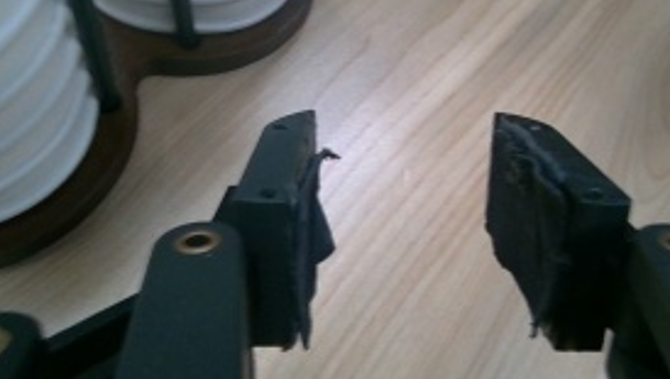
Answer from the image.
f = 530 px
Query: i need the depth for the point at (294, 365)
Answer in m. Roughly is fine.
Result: approx. 0.16 m
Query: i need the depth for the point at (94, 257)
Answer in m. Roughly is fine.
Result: approx. 0.17 m
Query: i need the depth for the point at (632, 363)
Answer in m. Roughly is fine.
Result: approx. 0.07 m
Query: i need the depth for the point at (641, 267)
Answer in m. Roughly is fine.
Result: approx. 0.07 m
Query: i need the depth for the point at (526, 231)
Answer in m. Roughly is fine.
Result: approx. 0.09 m
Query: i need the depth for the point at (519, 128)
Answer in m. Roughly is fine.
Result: approx. 0.09 m
